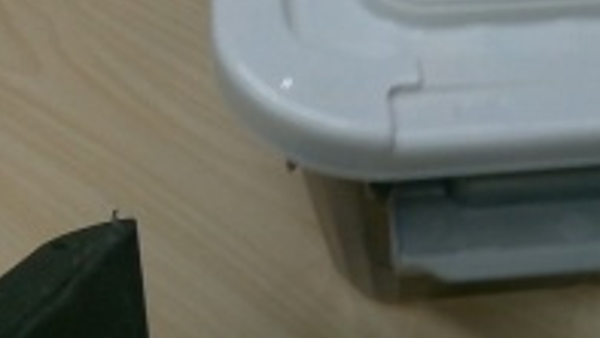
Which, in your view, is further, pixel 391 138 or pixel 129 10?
pixel 129 10

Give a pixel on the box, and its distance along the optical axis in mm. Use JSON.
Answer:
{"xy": [555, 31], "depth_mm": 151}

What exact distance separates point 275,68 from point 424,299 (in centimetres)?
14.0

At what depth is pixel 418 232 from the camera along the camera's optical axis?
14.8 centimetres

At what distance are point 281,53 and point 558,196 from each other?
0.07 meters

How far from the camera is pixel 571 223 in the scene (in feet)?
0.48

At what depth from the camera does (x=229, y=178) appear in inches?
11.63

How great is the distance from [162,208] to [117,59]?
0.312ft

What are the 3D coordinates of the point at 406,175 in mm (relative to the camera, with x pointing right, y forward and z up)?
(23, 137, -1)

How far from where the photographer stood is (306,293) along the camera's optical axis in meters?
0.26

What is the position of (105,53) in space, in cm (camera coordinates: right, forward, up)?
(-9.6, 34.8, 5.7)

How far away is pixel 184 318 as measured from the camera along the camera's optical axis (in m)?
0.26

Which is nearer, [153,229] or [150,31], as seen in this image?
[153,229]

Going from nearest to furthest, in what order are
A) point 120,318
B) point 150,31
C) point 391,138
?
point 120,318
point 391,138
point 150,31

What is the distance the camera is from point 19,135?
0.32m

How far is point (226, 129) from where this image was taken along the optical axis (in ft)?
1.02

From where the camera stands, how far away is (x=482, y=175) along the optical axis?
149 millimetres

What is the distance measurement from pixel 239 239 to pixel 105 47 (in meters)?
0.14
